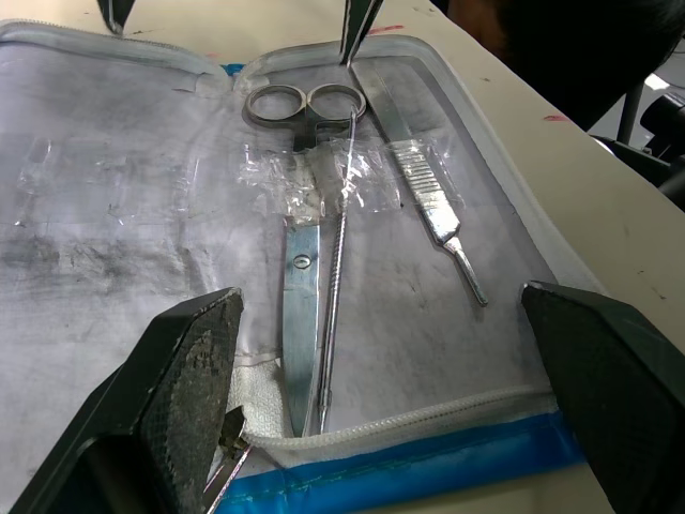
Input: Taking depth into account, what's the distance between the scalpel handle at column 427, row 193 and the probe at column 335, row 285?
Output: Somewhere around 1.6 in.
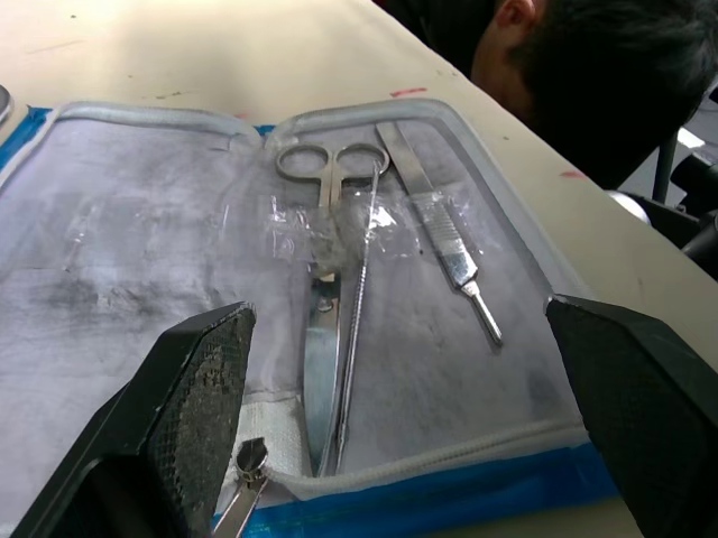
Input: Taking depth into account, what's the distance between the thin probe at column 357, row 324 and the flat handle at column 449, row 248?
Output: Somewhere around 1.5 in.
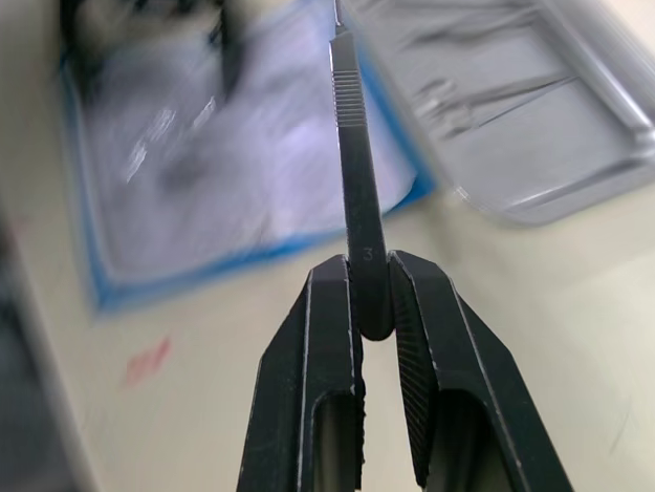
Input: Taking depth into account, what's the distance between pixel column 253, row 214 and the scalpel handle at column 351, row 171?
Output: Somewhere around 5.0 in.
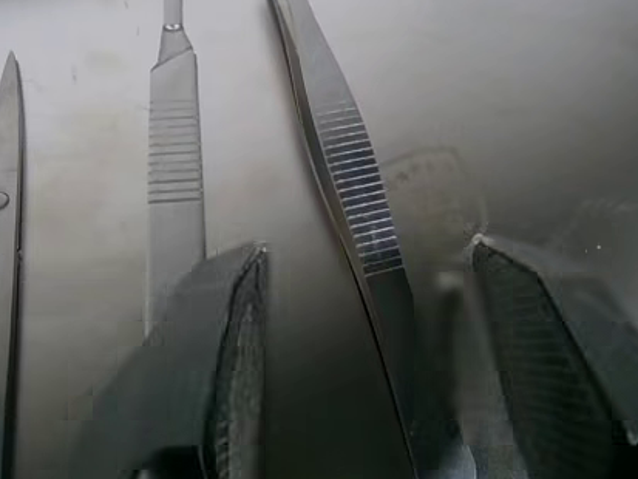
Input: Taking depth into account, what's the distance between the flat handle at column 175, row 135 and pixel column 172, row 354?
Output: Somewhere around 2.4 in.
